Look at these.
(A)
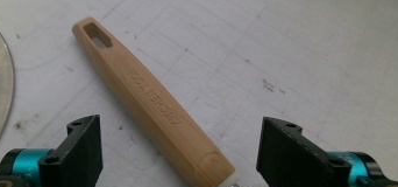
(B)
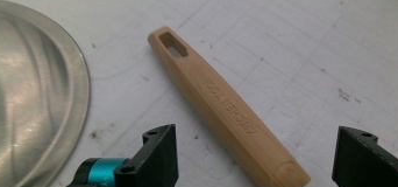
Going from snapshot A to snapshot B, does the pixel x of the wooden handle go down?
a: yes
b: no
b

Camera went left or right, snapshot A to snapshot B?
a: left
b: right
a

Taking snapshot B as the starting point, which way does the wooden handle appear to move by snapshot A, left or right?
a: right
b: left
b

